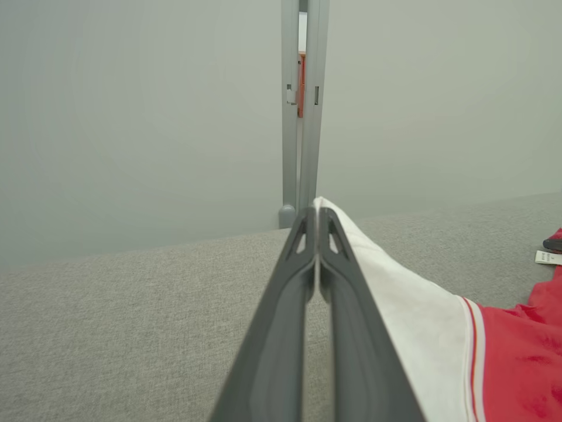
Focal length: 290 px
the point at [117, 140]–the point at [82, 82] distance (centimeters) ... 10.2
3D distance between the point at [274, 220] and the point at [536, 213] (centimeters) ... 48.7
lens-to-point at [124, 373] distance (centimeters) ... 19.4
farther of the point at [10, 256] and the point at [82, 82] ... point at [10, 256]
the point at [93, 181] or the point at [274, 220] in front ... point at [93, 181]
